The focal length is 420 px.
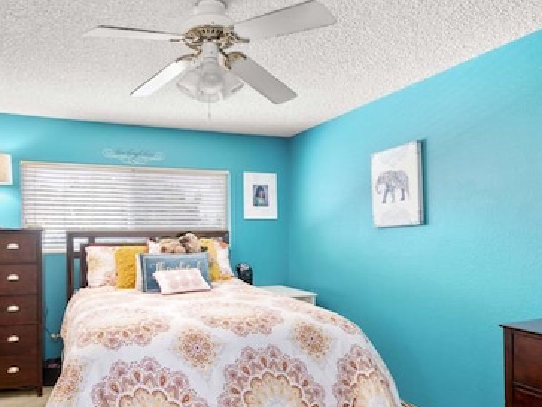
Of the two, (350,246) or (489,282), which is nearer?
(489,282)

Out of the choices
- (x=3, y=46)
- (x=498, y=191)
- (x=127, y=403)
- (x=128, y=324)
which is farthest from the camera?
(x=498, y=191)

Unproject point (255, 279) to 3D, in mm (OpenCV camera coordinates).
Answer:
(-193, 833, 4542)

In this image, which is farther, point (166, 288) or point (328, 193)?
point (328, 193)

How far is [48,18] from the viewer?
6.71ft

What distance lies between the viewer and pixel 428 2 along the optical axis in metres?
2.24

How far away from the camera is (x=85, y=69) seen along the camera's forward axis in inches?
105

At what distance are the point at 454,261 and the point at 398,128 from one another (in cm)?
109

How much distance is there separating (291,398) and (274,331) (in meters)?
0.32

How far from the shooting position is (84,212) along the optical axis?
3770mm

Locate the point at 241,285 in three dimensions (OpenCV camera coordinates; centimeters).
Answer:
(-26, 69, 348)

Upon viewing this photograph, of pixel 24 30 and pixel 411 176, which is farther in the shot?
pixel 411 176

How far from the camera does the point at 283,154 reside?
4.85 m

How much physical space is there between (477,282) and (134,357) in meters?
2.19

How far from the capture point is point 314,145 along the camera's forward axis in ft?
14.6

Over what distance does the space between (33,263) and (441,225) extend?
3.04 meters

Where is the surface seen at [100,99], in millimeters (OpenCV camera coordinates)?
(-1371, -830, 3240)

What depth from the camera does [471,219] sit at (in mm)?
2950

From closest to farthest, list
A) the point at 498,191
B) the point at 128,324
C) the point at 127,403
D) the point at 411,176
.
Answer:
the point at 127,403
the point at 128,324
the point at 498,191
the point at 411,176

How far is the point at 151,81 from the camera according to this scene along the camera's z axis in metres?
2.18

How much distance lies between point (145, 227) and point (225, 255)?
2.88ft

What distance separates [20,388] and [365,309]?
294cm

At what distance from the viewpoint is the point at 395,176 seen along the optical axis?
3451 millimetres
